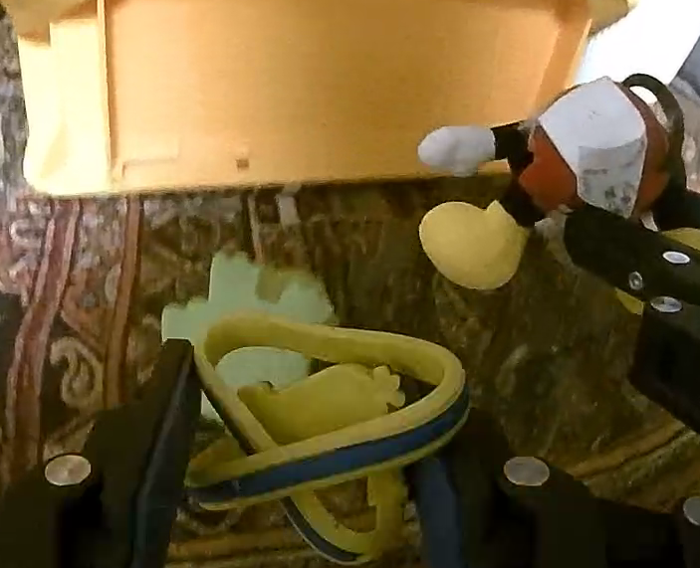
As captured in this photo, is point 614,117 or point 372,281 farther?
point 372,281

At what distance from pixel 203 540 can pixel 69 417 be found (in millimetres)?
62

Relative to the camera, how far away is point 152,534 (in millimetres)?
74

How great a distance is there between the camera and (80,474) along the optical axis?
0.07m

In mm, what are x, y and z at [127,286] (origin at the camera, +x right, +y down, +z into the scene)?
(-87, 3, 230)

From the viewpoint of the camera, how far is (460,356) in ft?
0.78

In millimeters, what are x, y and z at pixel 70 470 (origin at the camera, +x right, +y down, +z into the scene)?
(-37, 27, 75)

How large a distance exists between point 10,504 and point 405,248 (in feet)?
0.74

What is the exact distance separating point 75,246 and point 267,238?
0.273 ft

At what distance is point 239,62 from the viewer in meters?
0.23

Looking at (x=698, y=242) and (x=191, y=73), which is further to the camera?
(x=191, y=73)

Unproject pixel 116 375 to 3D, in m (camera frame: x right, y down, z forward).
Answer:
(-0.081, 0.034, 0.203)

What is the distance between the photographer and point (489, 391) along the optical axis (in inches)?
9.04

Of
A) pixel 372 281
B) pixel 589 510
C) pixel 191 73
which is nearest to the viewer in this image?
pixel 589 510

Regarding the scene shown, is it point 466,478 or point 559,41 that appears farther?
point 559,41

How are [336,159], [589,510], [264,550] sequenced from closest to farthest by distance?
1. [589,510]
2. [264,550]
3. [336,159]

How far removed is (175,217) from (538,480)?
0.713 ft

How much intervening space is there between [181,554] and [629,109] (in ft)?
0.59

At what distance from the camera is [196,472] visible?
0.10 meters

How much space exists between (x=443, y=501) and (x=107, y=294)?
0.18 meters

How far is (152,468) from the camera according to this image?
8.0cm

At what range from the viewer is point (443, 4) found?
237 millimetres

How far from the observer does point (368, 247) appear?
271mm
